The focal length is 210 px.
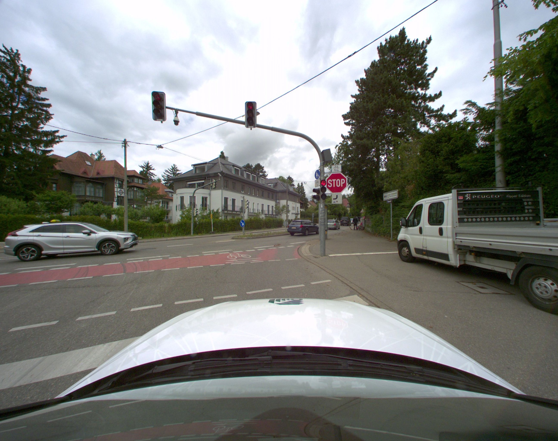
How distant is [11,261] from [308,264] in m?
12.3

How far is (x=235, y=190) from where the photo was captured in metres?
39.4

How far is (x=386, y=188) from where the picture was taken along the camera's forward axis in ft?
46.3

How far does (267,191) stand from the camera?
50854mm

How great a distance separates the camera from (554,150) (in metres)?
5.62

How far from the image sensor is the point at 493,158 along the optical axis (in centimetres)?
725

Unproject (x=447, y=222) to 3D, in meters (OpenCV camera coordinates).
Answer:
(4.23, 0.08, 5.38)

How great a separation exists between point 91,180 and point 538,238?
179 ft

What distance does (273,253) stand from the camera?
9.68m

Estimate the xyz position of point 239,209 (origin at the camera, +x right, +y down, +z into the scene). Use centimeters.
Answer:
(-834, -185, 4027)

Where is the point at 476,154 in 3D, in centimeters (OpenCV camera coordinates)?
(723, -240, 780)

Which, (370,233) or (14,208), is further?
(14,208)

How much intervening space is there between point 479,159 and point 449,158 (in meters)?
1.21

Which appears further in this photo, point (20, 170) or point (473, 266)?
point (20, 170)

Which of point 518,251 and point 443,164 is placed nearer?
point 518,251

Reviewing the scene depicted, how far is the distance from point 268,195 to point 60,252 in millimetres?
43089

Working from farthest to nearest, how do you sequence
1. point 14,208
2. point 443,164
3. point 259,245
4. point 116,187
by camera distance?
point 116,187 → point 14,208 → point 259,245 → point 443,164

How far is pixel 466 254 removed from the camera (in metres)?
5.18

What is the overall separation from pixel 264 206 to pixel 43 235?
40.6 m

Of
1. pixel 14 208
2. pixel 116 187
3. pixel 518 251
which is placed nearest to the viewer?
pixel 518 251

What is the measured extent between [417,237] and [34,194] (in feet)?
124

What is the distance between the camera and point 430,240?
5993mm

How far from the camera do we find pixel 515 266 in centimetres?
373
